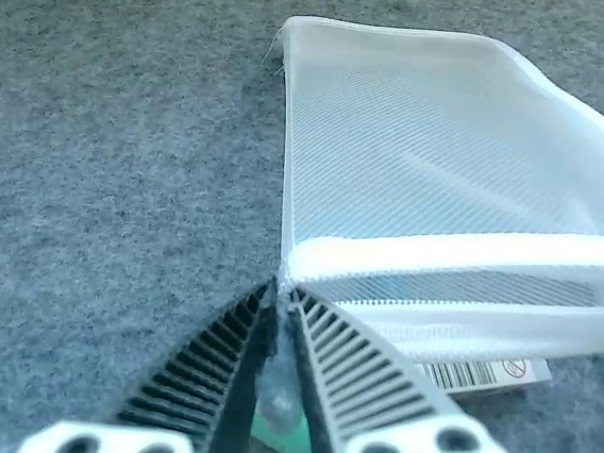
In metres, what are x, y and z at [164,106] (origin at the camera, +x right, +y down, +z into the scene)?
(-0.074, -0.064, 0.255)

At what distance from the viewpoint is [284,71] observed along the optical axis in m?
0.284

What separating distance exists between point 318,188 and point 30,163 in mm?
143

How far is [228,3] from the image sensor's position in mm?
305

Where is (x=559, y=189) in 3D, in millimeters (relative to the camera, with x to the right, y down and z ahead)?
(125, -18, 236)

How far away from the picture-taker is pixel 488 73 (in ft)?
0.985

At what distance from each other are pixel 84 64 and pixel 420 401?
264 mm

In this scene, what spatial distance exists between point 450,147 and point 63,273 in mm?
194

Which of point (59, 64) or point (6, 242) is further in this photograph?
point (59, 64)

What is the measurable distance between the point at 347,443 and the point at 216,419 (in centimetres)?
2.3

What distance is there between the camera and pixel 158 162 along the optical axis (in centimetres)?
23.7

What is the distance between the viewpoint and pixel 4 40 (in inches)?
10.94

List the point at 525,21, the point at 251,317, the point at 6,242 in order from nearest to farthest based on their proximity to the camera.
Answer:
the point at 251,317
the point at 6,242
the point at 525,21

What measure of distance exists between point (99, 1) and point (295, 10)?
0.124 m

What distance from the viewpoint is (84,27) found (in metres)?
0.286

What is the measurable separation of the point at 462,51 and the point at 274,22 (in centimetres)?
11.9

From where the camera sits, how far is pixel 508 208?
22.6 cm

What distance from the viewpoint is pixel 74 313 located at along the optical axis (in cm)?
20.1

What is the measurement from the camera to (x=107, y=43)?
11.01 inches

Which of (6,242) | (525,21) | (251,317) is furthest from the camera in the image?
(525,21)

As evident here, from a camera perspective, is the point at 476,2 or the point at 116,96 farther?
the point at 476,2

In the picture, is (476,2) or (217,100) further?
(476,2)

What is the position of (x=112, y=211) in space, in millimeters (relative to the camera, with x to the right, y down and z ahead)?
(-89, -7, 224)
